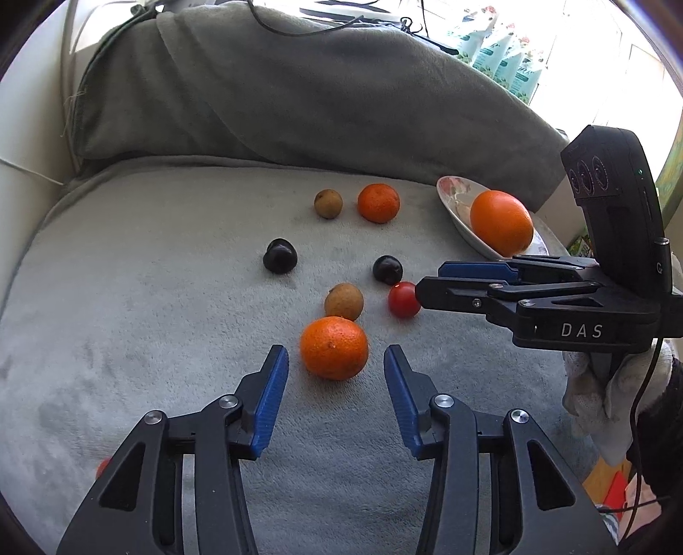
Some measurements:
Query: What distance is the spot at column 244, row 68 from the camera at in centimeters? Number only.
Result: 18.0
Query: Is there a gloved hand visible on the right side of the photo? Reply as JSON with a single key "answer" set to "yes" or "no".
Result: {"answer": "yes"}
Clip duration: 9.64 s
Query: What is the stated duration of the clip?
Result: 9.64 s
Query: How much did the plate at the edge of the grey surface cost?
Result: The photo can't show what the plate cost.
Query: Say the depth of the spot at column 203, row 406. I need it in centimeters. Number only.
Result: 11.3
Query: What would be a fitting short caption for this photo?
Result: Grippers and small round fruits on grey fabric
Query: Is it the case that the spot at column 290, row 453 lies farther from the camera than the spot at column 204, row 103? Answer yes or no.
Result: no
